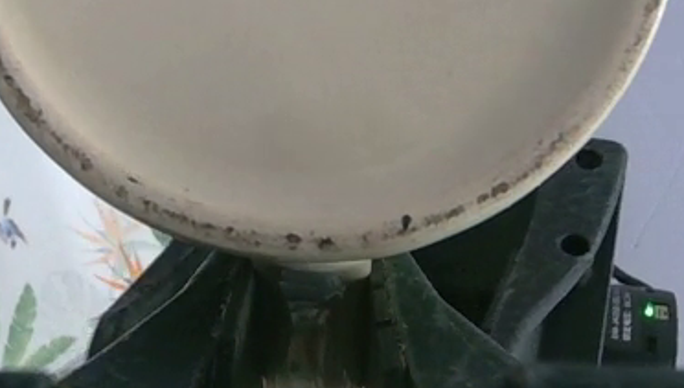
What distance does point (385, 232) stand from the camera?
7.7 centimetres

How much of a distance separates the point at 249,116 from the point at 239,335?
0.150 ft

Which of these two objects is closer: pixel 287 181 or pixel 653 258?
pixel 287 181

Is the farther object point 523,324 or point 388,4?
point 523,324

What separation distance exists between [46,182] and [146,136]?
492 mm

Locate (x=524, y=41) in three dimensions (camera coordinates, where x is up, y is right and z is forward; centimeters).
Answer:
(1.5, 1.8, 7.8)

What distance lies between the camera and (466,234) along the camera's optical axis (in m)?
0.244

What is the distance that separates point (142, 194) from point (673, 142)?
2.212ft

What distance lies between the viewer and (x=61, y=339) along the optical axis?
52.4 cm

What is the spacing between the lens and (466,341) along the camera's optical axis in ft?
0.305

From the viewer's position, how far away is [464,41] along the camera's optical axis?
77mm

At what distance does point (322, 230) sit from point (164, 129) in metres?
0.018

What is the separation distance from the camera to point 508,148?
77 mm

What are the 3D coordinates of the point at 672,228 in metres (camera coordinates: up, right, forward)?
(-0.030, 0.285, 0.695)

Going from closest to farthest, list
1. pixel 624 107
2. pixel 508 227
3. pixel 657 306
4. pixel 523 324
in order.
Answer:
1. pixel 523 324
2. pixel 508 227
3. pixel 657 306
4. pixel 624 107

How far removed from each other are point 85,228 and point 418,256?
0.372m

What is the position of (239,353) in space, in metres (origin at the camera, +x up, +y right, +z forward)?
(-0.023, -0.015, 0.114)

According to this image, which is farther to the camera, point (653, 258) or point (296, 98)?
point (653, 258)

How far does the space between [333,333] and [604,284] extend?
14.0 cm

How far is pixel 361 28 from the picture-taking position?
7.7 centimetres

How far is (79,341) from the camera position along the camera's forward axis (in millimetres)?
538

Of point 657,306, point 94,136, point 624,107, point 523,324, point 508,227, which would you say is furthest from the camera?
point 624,107

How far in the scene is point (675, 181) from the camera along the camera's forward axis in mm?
684
